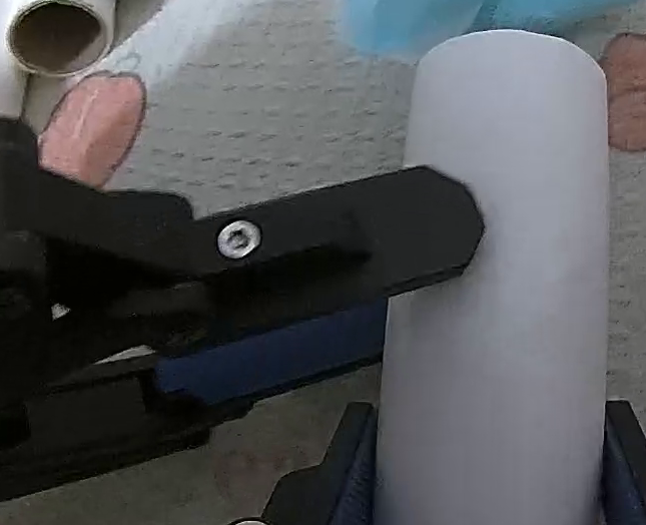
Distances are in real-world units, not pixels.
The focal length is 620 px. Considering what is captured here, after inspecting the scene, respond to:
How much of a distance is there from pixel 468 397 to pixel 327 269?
0.032 m

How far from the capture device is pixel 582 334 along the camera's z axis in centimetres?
10.1

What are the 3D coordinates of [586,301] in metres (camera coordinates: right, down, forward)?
(0.047, 0.007, 0.103)

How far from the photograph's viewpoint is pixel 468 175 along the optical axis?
0.353 feet

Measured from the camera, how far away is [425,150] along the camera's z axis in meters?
0.116

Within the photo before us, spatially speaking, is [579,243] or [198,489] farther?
[198,489]

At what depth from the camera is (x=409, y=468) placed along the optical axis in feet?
0.334

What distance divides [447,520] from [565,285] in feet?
0.151

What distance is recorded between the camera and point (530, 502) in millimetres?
93

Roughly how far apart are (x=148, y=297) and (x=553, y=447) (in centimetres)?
7.0

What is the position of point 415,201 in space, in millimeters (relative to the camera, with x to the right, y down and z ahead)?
(15, -10, 100)

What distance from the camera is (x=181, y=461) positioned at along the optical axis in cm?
17.2

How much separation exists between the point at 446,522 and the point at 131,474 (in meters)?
0.117

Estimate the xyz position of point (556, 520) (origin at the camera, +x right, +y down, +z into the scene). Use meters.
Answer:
(0.037, 0.044, 0.092)

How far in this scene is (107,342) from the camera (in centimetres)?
9.3

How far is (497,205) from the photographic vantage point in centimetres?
10.5

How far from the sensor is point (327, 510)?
0.089 metres

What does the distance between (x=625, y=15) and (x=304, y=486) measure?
0.498 feet

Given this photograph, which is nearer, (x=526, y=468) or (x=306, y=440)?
(x=526, y=468)

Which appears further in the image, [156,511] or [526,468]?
[156,511]
